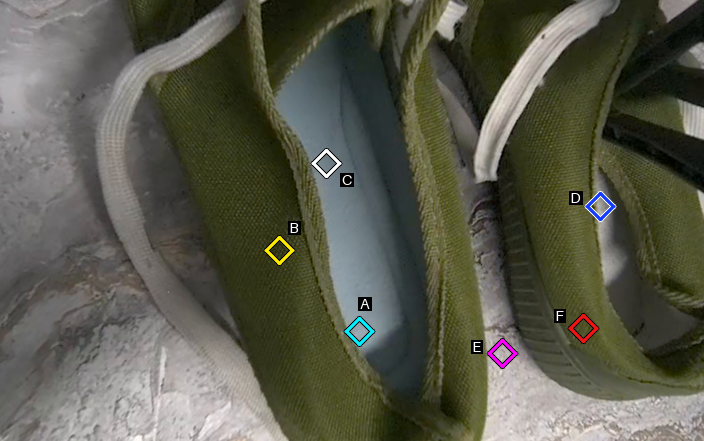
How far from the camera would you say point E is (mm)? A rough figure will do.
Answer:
220
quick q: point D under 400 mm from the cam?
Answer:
yes
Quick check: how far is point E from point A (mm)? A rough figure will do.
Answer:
79
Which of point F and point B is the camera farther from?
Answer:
point F
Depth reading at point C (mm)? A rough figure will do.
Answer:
176
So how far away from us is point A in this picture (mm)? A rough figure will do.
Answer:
171
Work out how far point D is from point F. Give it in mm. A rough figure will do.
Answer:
70
